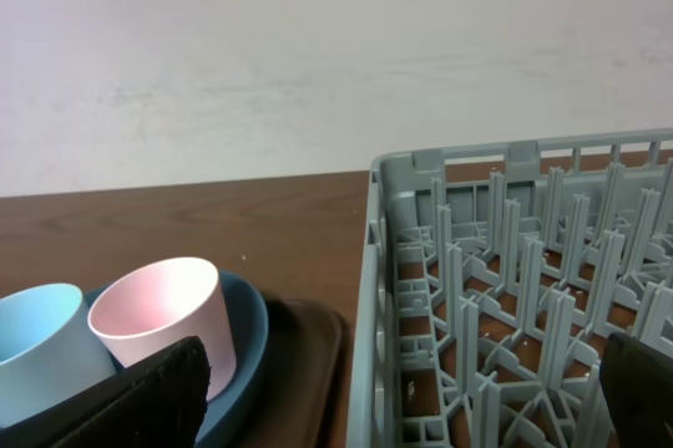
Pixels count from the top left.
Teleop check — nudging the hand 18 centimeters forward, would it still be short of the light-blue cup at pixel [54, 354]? No.
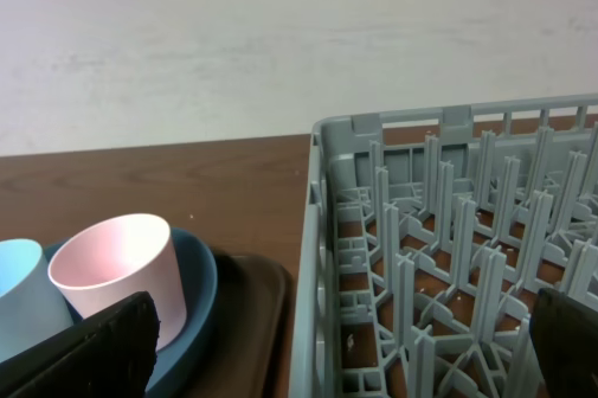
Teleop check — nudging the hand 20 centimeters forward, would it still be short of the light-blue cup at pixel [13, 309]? No.
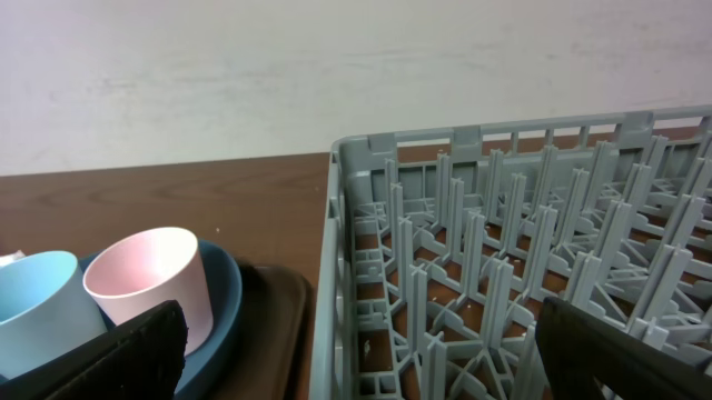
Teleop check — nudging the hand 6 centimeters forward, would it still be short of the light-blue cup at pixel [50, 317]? Yes.
